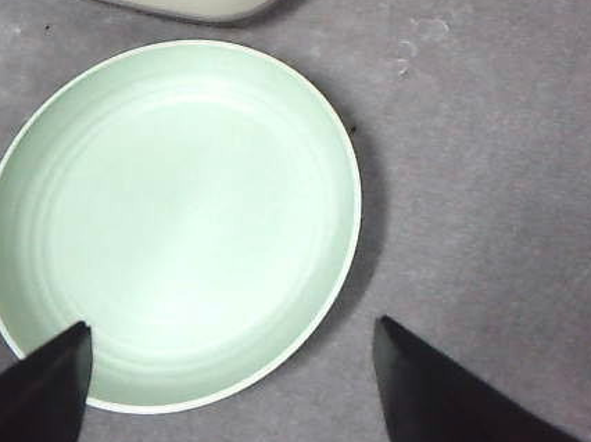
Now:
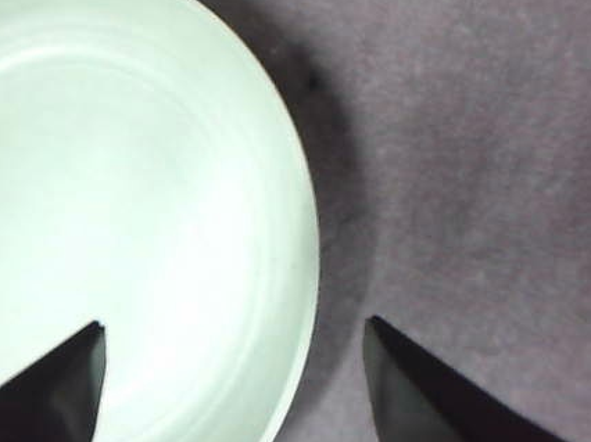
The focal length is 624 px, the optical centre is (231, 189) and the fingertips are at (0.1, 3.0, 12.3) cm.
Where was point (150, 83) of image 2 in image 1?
[250, 120]
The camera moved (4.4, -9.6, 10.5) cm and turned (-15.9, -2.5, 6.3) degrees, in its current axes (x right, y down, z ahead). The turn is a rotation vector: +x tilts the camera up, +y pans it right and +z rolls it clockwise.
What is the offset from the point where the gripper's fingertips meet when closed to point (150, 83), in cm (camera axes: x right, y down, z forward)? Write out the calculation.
Same point in image 1: (250, 120)
Lens distortion: small
Corrected for the turn = (250, 120) rotated by (15.9, 2.5, -6.3) degrees = (262, -69)
Parallax in y = -69 - 83 = -152 px
Pixels from centre = -69 - 189 = -258 px
Depth = (focal length * move down - pixels from centre * move ahead) / parallax = (624 * (-9.6) - (-258) * 10.5) / (-152) = (-5990.4 - (-2709)) / (-152) = -3281.4 / (-152) = 21.6 cm
Right of the camera = (x - centre x) * depth / focal length = (150 - 231) * 21.6 / 624 = -2.8 cm
Down from the camera = (y - centre y) * depth / focal length = (83 - 189) * 21.6 / 624 = -3.7 cm
From the fingertips = (right, down, depth) - fingertips = (-2.8, -3.7, 21.6) - (0.1, 3.0, 12.3) = (-2.9, -6.7, 9.3) cm
Between the fingers? no
